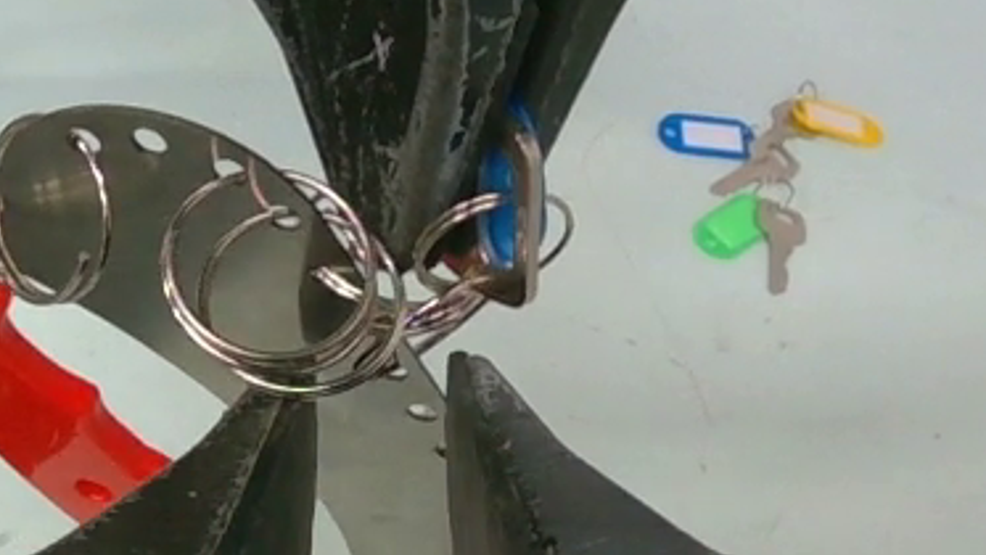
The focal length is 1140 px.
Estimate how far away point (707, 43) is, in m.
0.60
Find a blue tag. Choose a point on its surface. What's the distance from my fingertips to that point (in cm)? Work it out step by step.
Where the fingertips would meet: pixel (380, 378), depth ≈ 14.9 cm
Blue tag: pixel (699, 136), depth ≈ 54.9 cm
Forward = object depth - fingertip depth = 54.9 - 14.9 = 40.0 cm
Right of the fingertips ≈ 15.2 cm
Down from the fingertips ≈ -7.1 cm
Distance = √(forward² + right² + down²) = √(40.0² + 15.2² + (-7.1)²) = 43.4 cm
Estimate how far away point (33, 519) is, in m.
0.37
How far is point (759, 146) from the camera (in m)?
0.55
